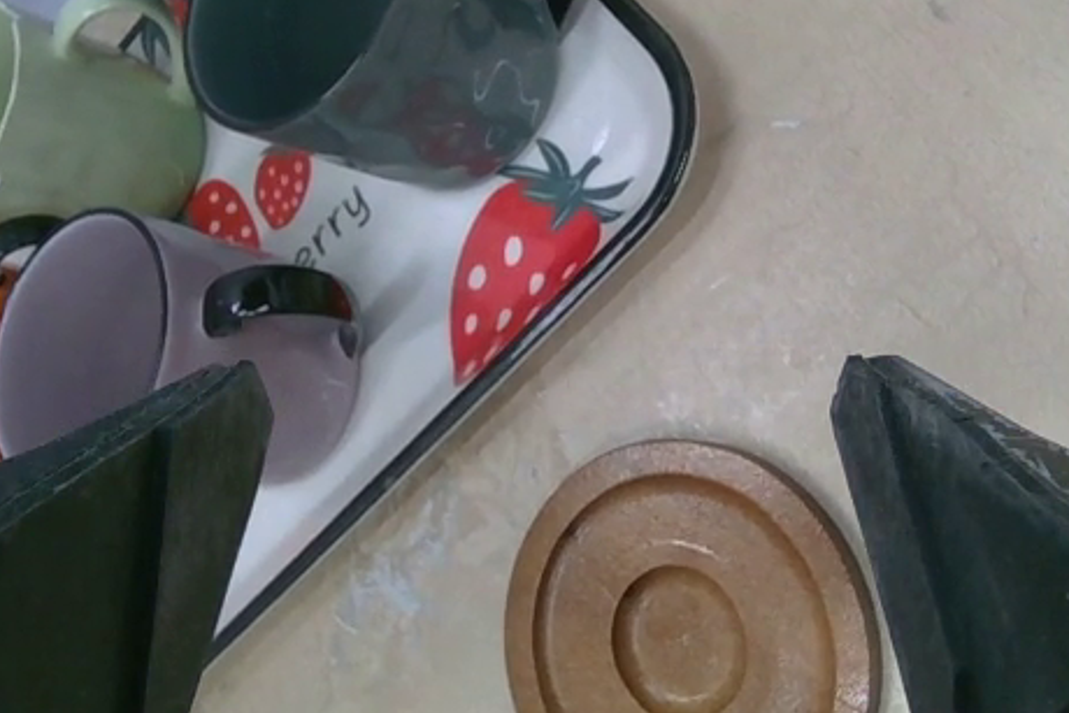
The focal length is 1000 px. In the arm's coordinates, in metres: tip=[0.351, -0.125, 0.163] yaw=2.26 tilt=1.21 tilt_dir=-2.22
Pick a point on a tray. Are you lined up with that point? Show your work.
Tray: pixel (363, 226)
Going straight down, the gripper lands at: (857, 452)
Offset right in the image ≈ -0.178 m
Offset up in the image ≈ 0.089 m
Image right, in the arm's axes = (cos(yaw), sin(yaw)) = (cos(2.26), sin(2.26)) = (-0.636, 0.772)
Image up, in the arm's axes = (-sin(yaw), cos(yaw)) = (-0.772, -0.636)
Move = offset right × image right + offset up × image up = -0.178 × (-0.636, 0.772) + 0.089 × (-0.772, -0.636) = (0.044, -0.194) m
Goal = tip + move = (0.351, -0.125) + (0.044, -0.194) = (0.395, -0.319) m
Length of the move = √(0.044² + (-0.194)²) = 0.199 m
Lined up (within 0.02 m)? 0.199 ≥ 0.02, so no
